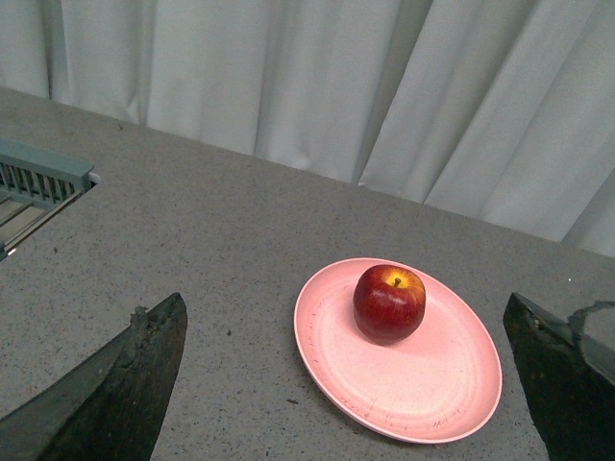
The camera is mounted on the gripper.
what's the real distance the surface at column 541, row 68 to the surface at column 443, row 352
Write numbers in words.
Forty-three centimetres.
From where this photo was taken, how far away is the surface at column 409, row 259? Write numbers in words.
Fifty-six centimetres.
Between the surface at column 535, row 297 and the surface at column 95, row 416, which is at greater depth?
The surface at column 535, row 297.
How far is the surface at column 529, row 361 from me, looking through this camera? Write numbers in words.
Nine centimetres.
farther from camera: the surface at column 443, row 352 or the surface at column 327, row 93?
The surface at column 327, row 93.
